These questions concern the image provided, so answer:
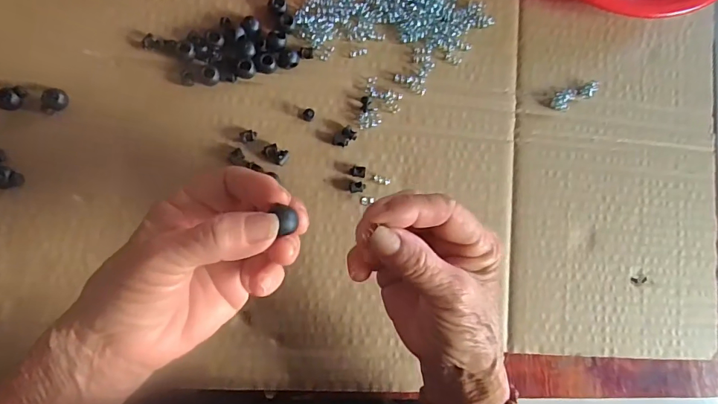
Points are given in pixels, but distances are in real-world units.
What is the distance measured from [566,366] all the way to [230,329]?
0.895 ft

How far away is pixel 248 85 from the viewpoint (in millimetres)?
326

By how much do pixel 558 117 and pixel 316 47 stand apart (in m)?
0.211

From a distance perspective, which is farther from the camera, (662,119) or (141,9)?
(662,119)

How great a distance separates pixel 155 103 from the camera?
0.319m

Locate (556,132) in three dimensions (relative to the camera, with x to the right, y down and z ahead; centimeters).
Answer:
(16.7, -6.0, 35.9)

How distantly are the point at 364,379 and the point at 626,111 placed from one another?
316 mm

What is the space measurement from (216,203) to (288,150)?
108mm

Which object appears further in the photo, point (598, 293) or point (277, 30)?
point (598, 293)

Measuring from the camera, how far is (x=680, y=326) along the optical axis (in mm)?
363

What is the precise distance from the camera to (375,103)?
337mm

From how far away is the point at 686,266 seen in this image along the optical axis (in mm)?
370

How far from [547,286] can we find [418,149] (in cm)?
15.5

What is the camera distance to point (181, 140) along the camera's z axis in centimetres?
32.0

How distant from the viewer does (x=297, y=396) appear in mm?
325

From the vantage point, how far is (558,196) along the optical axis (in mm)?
358

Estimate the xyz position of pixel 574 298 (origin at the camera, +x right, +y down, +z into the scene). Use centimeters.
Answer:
(17.8, 8.0, 35.4)

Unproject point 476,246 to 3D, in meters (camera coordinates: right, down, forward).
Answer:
(0.066, 0.025, 0.239)

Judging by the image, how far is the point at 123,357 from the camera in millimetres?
203

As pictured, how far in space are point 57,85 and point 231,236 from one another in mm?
227

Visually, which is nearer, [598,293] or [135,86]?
[135,86]
